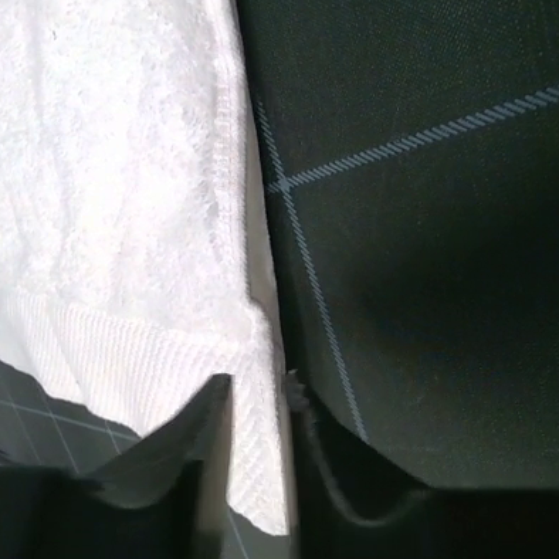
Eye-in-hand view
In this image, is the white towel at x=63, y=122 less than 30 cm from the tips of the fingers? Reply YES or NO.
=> YES.
